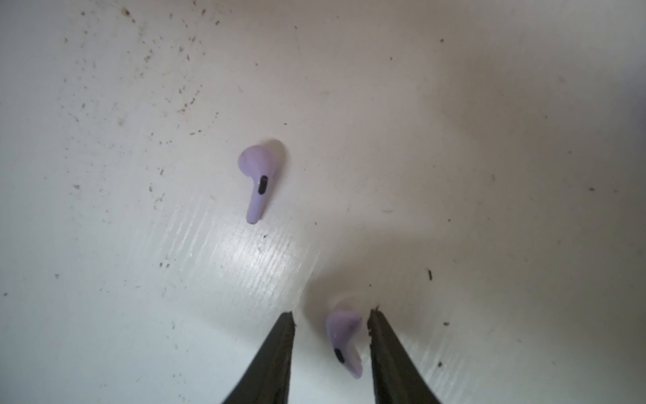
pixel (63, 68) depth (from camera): 0.105 metres
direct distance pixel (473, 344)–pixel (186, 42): 0.186 metres
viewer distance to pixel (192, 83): 0.103 metres
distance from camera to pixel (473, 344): 0.107 metres
